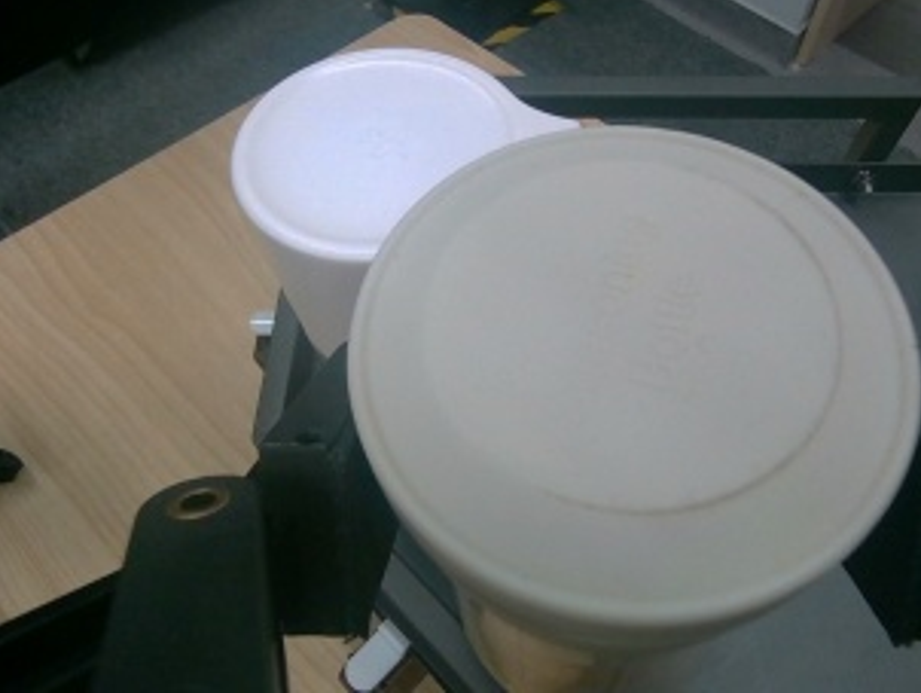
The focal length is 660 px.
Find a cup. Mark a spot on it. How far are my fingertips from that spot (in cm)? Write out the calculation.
Where the fingertips would meet: at (593, 376), depth ~ 11.2 cm
Cup: at (635, 380), depth ~ 6.9 cm
Forward = object depth - fingertip depth = 6.9 - 11.2 = -4.3 cm
Right of the fingertips ~ 0.1 cm
Down from the fingertips ~ -0.3 cm
Distance = sqrt(forward**2 + right**2 + down**2) = sqrt((-4.3)**2 + 0.1**2 + (-0.3)**2) = 4.3 cm
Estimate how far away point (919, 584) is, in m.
0.074
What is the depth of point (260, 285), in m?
0.404
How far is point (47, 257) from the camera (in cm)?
41.6
